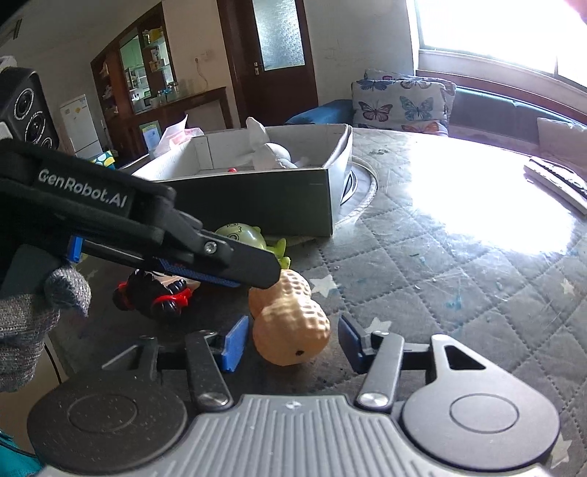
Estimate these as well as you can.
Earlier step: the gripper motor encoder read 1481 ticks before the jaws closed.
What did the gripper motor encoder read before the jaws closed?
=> The encoder read 1481 ticks.
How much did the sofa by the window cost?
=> Can't tell from the photo
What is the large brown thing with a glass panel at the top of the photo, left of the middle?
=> A door
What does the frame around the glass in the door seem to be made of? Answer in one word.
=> Wood
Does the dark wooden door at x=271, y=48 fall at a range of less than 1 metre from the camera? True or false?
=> false
